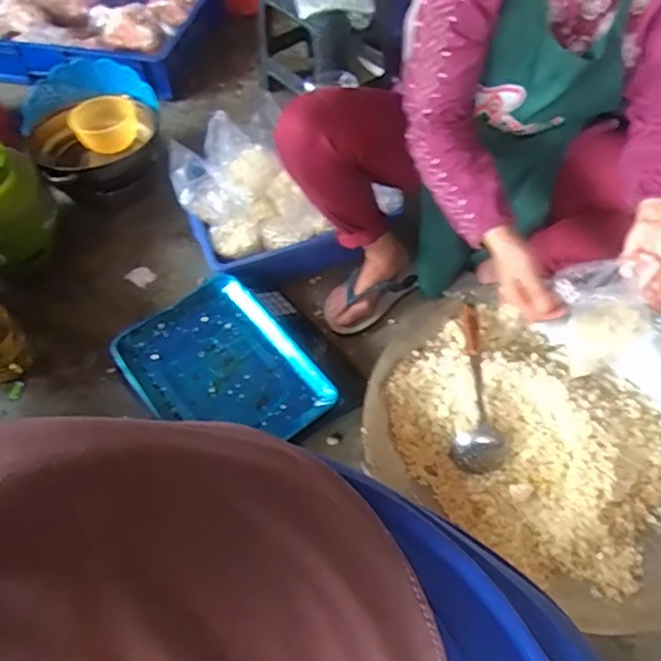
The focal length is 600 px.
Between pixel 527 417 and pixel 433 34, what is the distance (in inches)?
22.18

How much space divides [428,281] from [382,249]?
0.374 ft

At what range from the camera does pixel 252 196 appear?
3.687 ft

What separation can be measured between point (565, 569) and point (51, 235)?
3.630 ft

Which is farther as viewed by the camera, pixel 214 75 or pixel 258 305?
pixel 214 75

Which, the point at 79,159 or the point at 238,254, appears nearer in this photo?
the point at 238,254

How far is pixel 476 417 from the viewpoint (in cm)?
92.5

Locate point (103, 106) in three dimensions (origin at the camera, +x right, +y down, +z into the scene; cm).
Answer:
(-50.5, -49.9, 134.4)

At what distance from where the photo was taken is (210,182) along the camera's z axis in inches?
43.37

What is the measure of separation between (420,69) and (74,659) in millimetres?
852

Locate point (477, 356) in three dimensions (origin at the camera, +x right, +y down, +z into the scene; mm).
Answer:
(232, 40, 949)

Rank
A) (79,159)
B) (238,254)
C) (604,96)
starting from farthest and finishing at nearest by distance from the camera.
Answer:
(79,159), (238,254), (604,96)

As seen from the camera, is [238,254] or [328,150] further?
[238,254]

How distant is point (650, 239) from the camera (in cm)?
72.1

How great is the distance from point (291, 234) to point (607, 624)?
2.542 feet

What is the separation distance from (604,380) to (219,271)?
2.215 feet

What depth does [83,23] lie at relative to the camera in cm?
158.5

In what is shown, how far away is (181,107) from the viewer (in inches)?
60.66

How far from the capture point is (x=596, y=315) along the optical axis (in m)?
0.762

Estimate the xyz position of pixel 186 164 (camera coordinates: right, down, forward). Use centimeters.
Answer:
(-26.4, -30.6, 111.1)

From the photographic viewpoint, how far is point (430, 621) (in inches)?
6.32

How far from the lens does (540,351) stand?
100.8cm

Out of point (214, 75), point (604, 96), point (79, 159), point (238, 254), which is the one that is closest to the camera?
point (604, 96)
